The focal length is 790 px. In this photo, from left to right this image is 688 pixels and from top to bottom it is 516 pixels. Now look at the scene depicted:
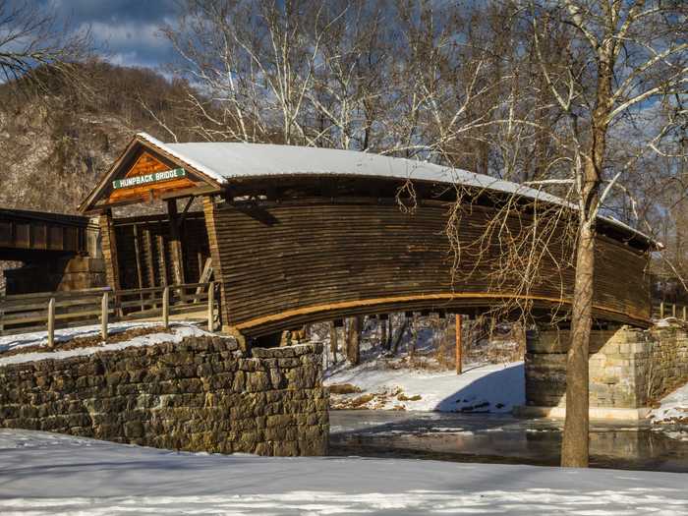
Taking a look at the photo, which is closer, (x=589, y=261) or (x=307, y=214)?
(x=589, y=261)

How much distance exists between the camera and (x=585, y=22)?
35.4ft

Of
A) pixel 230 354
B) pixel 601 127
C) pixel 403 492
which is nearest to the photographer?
pixel 403 492

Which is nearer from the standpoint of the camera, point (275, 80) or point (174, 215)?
point (174, 215)

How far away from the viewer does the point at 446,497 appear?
4984mm

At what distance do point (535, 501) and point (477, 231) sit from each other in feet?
45.8

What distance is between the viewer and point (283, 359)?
1430 cm

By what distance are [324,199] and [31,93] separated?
27.2 ft

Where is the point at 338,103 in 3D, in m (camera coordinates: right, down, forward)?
(-0.20, -5.74, 29.50)

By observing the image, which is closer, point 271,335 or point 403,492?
point 403,492

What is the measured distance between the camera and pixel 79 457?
22.9 feet

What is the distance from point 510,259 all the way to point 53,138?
215 feet

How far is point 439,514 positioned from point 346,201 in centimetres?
1185

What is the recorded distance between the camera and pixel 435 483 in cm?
562

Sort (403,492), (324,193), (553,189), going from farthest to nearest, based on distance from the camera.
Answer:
(553,189) → (324,193) → (403,492)

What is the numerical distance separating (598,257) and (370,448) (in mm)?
8711

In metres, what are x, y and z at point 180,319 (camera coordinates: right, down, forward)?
(-2.92, 1.11, 14.15)

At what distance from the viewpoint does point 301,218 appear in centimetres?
1514

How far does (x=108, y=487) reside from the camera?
5246 millimetres

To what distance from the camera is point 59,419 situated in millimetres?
10820

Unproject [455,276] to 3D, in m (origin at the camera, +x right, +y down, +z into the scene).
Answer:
(2.55, 0.43, 18.12)

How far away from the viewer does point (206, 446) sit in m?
12.6

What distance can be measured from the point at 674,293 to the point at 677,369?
956cm
